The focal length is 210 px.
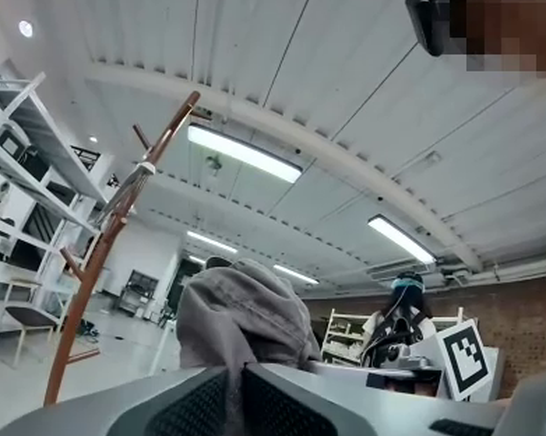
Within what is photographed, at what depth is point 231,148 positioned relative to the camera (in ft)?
6.832

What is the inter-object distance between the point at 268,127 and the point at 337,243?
2809 mm

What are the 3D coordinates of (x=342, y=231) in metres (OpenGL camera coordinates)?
(1.206, -0.208, -3.652)

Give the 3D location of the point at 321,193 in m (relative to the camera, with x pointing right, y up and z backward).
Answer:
(0.674, 0.342, -2.977)

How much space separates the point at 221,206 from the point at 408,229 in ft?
10.199

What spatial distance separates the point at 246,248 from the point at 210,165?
128.97 inches

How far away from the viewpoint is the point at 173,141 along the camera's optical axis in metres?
2.717

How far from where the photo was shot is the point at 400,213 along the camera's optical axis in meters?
2.811

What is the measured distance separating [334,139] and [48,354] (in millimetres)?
3702

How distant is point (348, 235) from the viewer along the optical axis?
12.179ft

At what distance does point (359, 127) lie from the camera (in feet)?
6.516

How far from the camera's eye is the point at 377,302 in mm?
4833

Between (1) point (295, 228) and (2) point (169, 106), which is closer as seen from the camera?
(2) point (169, 106)

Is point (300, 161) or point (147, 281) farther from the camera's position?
point (147, 281)

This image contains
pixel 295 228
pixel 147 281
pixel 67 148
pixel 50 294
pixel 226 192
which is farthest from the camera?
pixel 147 281

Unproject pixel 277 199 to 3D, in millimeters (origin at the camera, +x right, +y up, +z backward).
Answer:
(68, 298, -3375)

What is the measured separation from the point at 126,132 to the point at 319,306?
631.9 centimetres

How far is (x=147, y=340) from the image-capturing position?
3135mm

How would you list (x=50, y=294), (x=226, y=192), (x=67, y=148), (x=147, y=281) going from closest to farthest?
(x=67, y=148) → (x=50, y=294) → (x=226, y=192) → (x=147, y=281)

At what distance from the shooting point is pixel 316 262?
512.5 centimetres

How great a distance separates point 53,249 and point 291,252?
452.8 cm

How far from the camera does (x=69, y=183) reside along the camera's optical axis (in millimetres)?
2038
